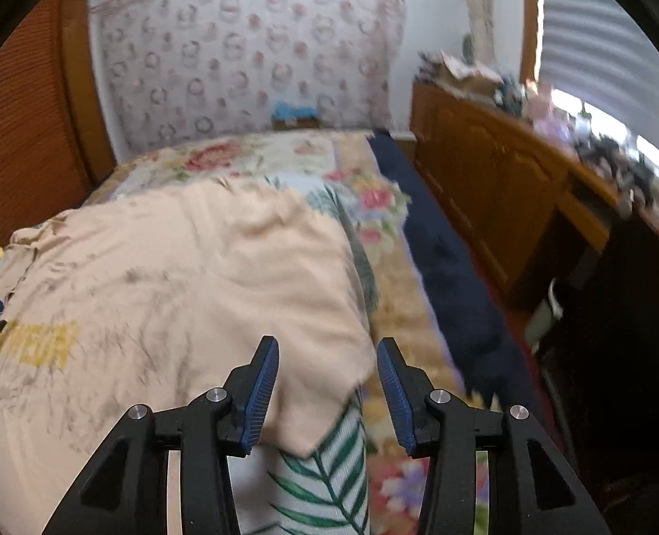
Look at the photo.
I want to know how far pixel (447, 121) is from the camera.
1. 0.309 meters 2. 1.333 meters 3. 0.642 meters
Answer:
2. 1.333 meters
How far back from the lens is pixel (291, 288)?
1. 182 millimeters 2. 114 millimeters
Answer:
1. 182 millimeters
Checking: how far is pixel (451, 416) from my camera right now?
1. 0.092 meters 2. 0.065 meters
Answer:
2. 0.065 meters
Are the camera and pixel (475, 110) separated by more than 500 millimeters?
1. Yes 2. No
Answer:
1. Yes
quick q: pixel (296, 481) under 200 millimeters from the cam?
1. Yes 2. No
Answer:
1. Yes
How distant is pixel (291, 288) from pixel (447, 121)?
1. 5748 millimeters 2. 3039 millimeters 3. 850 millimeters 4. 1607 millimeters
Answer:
4. 1607 millimeters
